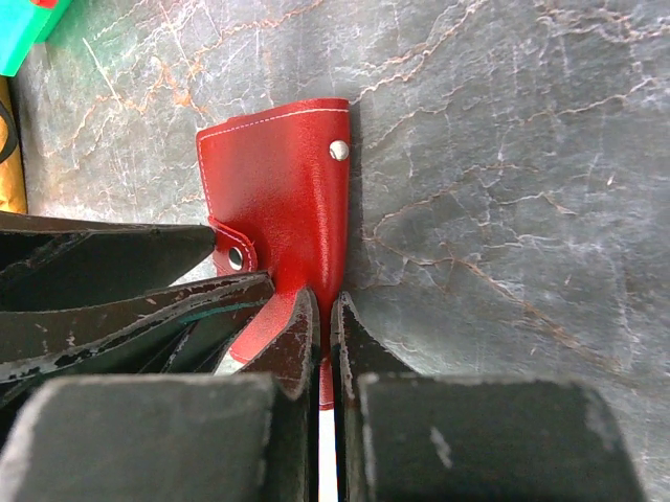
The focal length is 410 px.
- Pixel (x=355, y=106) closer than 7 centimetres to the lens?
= No
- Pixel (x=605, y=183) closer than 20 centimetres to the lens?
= Yes
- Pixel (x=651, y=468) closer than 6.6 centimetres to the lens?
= No
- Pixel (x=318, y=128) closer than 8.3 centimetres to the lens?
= No
